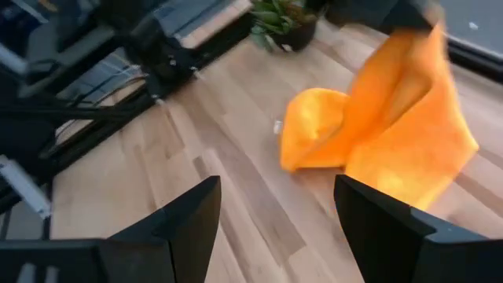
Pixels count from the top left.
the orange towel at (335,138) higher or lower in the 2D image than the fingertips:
Higher.
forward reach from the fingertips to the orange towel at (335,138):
19 centimetres.
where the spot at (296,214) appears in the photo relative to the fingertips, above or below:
Below.
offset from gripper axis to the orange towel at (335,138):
Right 9 centimetres and down 5 centimetres.
